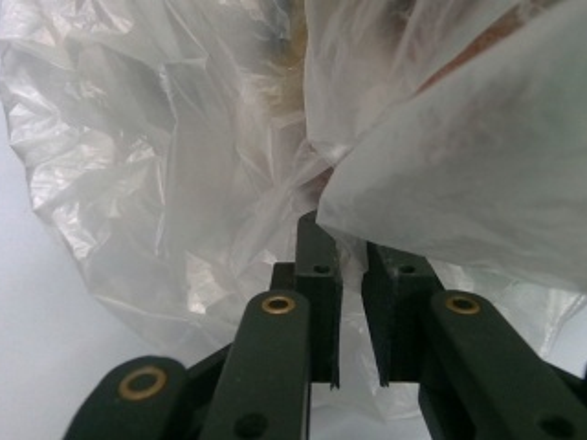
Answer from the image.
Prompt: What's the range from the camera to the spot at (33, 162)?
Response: approximately 148 mm

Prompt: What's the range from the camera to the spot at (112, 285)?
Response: approximately 126 mm

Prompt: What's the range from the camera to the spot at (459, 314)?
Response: approximately 67 mm

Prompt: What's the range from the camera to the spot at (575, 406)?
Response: approximately 47 mm

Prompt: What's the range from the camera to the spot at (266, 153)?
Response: approximately 163 mm

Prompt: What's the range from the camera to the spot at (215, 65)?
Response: approximately 173 mm

